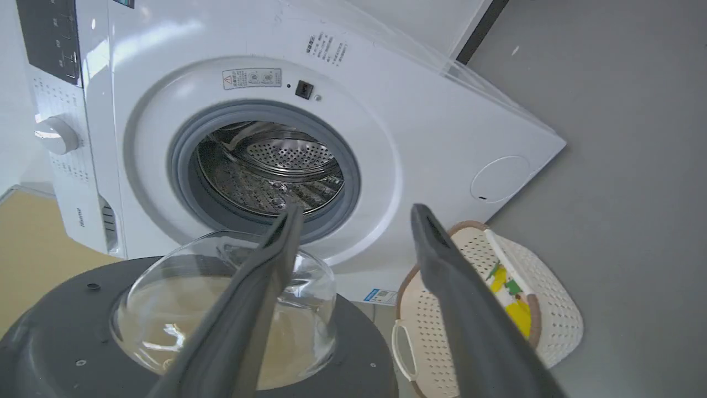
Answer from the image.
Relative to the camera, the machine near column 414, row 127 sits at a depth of 415 mm.
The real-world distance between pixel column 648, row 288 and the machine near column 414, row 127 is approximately 380 mm.
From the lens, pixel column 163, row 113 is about 395 mm away.
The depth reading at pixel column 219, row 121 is 405 mm.
